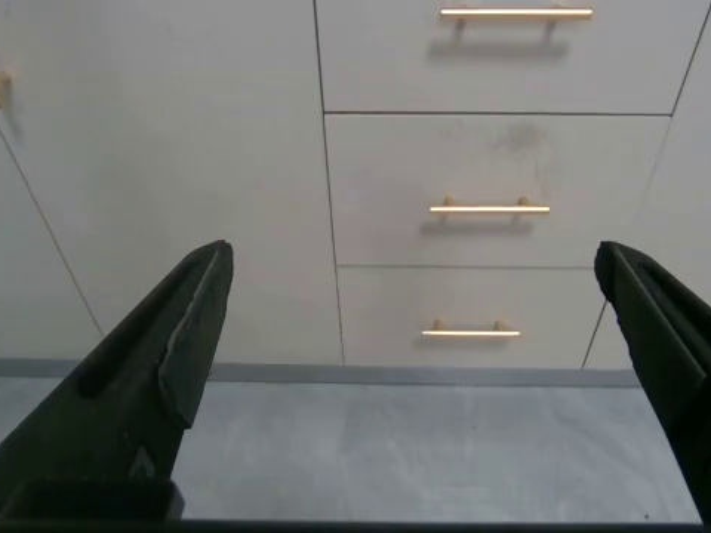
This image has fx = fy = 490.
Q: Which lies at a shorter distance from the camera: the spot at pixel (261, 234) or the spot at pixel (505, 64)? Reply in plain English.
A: The spot at pixel (505, 64), it seems.
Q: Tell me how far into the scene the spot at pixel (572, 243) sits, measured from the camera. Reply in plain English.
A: That's 63.7 centimetres.
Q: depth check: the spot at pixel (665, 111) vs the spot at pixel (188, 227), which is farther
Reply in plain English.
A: The spot at pixel (188, 227), I'd say.
